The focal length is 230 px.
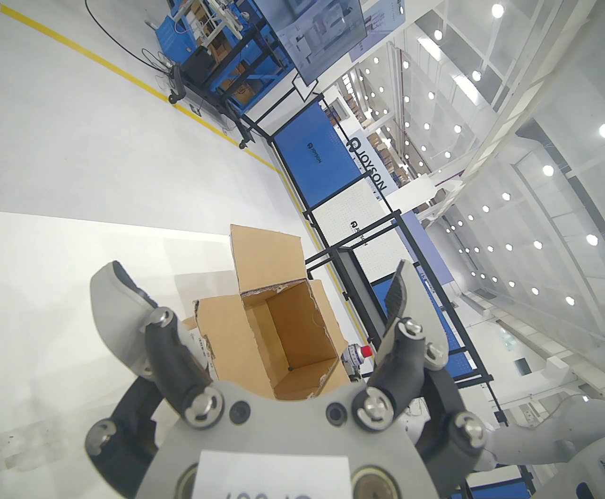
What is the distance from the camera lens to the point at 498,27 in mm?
2517

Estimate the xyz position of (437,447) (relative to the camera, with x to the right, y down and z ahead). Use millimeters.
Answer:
(43, 56, 61)

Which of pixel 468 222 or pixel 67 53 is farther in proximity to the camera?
pixel 468 222

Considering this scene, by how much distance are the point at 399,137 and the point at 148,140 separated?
546.6cm

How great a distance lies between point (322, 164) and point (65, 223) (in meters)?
3.504

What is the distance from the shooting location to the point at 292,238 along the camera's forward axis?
605 mm

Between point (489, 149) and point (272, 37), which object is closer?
point (272, 37)

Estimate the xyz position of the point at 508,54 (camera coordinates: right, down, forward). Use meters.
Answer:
(2.958, -2.694, 2.660)

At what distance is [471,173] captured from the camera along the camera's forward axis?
13.719 ft

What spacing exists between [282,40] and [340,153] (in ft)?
5.254

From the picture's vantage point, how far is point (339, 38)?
2.332 metres

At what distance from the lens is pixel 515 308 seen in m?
4.801

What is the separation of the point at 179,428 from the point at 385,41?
445.3cm

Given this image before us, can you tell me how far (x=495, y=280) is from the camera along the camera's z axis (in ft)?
17.163

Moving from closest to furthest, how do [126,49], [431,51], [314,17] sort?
[126,49]
[314,17]
[431,51]

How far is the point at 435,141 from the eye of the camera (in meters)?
4.897

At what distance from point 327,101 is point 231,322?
420.0 cm

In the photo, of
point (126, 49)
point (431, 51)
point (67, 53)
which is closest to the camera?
point (67, 53)

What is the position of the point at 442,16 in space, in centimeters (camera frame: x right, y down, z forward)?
(228.7, -354.3, 301.3)

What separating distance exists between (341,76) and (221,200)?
2.920m

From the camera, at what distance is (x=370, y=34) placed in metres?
2.790

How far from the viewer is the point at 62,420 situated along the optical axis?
0.762ft

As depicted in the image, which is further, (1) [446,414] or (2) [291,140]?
(2) [291,140]
